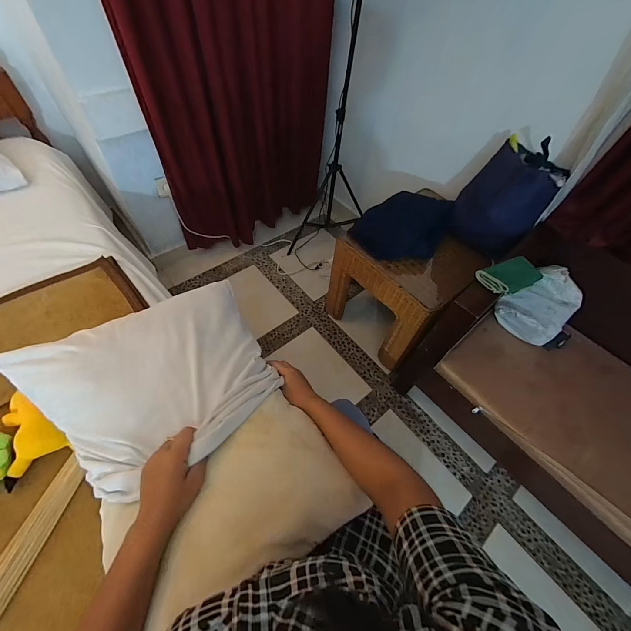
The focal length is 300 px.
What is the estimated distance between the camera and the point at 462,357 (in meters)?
1.248

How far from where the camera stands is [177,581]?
1.158ft

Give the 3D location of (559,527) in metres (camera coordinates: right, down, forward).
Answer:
(0.778, 0.675, 0.948)

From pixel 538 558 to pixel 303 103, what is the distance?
1.980 meters

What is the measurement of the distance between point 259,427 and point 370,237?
0.883m

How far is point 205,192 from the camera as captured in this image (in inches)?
53.80

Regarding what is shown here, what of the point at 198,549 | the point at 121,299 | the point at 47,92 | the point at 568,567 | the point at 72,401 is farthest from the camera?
the point at 47,92

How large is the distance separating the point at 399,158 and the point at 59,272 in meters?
1.413

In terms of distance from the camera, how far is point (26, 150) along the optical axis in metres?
1.134

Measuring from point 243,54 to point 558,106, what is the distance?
43.67 inches

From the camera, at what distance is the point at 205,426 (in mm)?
443

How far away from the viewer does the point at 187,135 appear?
1.154 meters

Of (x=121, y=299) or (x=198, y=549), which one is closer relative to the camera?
(x=198, y=549)

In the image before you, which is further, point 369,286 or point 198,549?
point 369,286

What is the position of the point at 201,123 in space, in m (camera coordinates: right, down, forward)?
(-0.432, -0.730, 1.132)

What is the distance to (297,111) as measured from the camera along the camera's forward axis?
1.409 meters

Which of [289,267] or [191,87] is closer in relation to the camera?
[191,87]

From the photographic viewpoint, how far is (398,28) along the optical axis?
1.195 meters

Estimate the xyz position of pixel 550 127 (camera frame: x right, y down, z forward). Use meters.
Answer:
(0.795, -0.636, 1.009)

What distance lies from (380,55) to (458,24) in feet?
0.991

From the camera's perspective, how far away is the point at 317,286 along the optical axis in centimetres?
172.6

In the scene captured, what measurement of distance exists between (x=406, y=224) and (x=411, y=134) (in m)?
0.560

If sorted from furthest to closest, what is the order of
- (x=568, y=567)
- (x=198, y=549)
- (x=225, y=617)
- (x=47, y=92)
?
(x=47, y=92) → (x=568, y=567) → (x=198, y=549) → (x=225, y=617)
